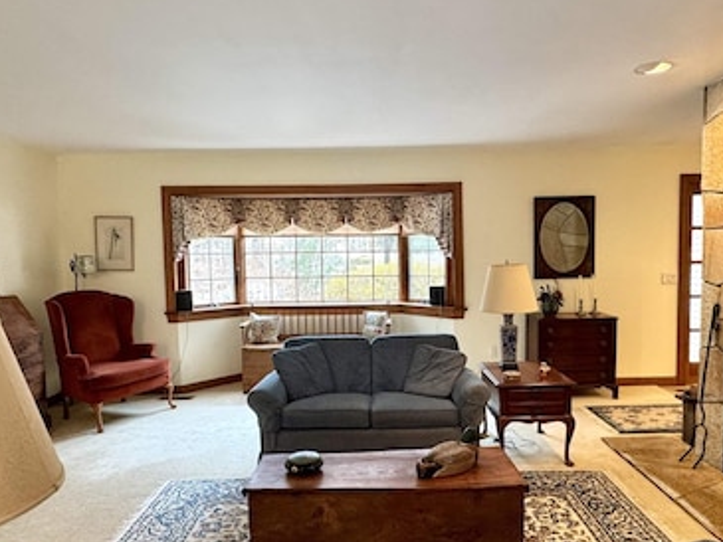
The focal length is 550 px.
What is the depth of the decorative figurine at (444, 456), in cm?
258.6
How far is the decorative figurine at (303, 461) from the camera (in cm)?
262.3
